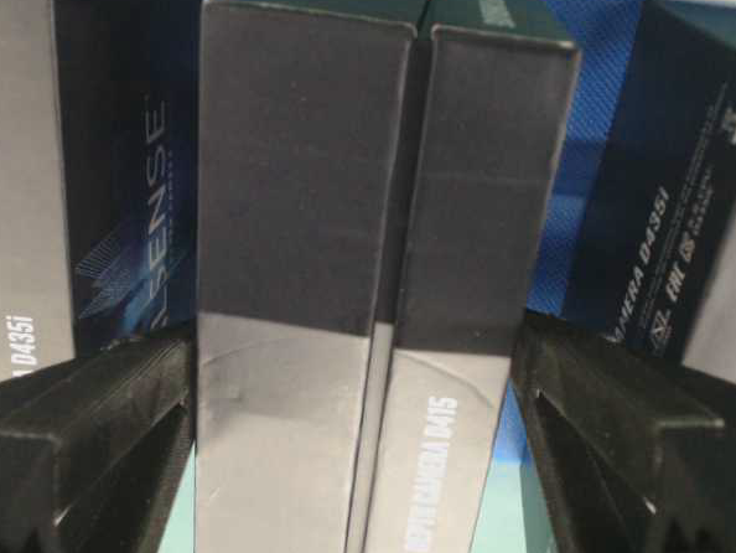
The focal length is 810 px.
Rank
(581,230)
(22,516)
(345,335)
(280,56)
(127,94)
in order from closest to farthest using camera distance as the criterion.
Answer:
(22,516) → (280,56) → (345,335) → (127,94) → (581,230)

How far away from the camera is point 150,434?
13.1 cm

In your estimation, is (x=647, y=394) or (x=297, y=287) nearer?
(x=647, y=394)

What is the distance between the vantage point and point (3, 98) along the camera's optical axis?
138mm

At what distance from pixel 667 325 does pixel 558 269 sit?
88 millimetres

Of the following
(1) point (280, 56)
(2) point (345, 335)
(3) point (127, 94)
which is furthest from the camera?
(3) point (127, 94)

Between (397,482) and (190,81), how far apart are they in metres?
0.11

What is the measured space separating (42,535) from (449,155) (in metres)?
0.08

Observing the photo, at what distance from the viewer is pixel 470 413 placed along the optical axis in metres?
0.14

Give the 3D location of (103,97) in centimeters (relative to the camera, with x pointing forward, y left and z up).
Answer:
(15.3, 5.0, 3.4)

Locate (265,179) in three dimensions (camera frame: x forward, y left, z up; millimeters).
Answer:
(125, 16, 15)

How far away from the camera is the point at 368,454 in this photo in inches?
5.95

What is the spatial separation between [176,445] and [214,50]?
0.219ft

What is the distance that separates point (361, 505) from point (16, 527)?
0.08 meters

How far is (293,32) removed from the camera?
115 mm

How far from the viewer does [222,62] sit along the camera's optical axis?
11.7 cm

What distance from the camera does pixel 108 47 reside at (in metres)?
0.15

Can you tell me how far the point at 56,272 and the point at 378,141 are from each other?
7.0 cm

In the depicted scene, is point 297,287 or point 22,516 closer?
point 22,516

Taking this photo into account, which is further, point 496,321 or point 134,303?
point 134,303

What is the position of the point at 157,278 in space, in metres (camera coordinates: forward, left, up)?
(0.196, 0.051, 0.000)

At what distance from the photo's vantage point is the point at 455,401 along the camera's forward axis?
14.4cm

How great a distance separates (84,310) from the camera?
6.24 inches
